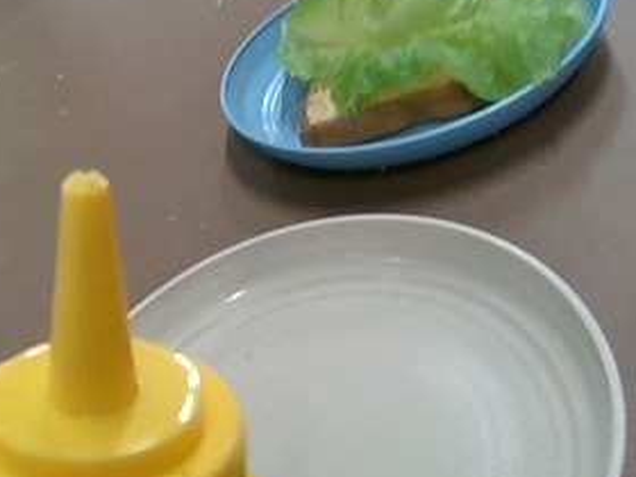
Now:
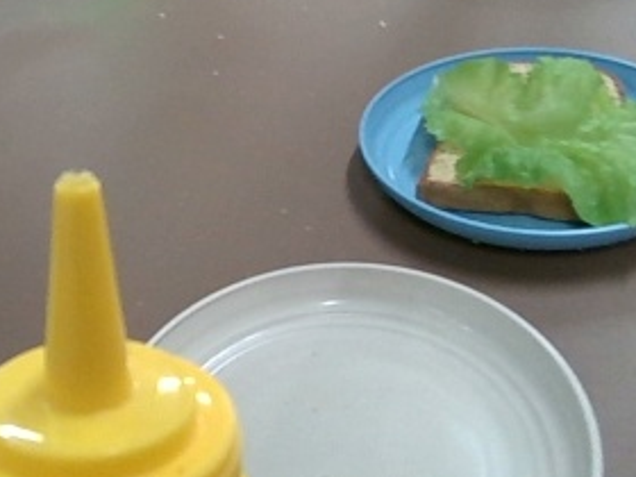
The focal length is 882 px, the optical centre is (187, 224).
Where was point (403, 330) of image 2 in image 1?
[336, 290]
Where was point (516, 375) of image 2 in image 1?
[477, 289]
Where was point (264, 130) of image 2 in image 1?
[129, 146]
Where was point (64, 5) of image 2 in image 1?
out of view
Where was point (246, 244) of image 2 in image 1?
[141, 267]
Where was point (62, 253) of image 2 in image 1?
moved
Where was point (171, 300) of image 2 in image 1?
hidden
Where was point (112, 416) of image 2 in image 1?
moved
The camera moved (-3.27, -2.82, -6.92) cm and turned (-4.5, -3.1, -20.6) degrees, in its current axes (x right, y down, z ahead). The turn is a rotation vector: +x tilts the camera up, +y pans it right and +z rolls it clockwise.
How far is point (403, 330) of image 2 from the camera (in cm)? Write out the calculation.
In image 1: (336, 290)
Lens distortion: small
With the camera's turn undone = (336, 290) rotated by (4.5, 3.1, 20.6) degrees = (363, 279)
Parallax in y = 279 - 330 = -51 px
Pixels from centre = 279 - 224 = 55 px
Depth = (focal length * move down - pixels from centre * move ahead) / parallax = (882 * (-2.82) - 55 * (-6.92)) / (-51) = (-2487.24 - (-380.6)) / (-51) = -2106.64 / (-51) = 41.3 cm
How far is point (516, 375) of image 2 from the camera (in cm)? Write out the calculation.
In image 1: (477, 289)
Lens distortion: small
With the camera's turn undone = (477, 289) rotated by (4.5, 3.1, 20.6) degrees = (498, 329)
Parallax in y = 329 - 375 = -46 px
Pixels from centre = 329 - 224 = 105 px
Depth = (focal length * move down - pixels from centre * move ahead) / parallax = (882 * (-2.82) - 105 * (-6.92)) / (-46) = (-2487.24 - (-726.6)) / (-46) = -1760.64 / (-46) = 38.3 cm
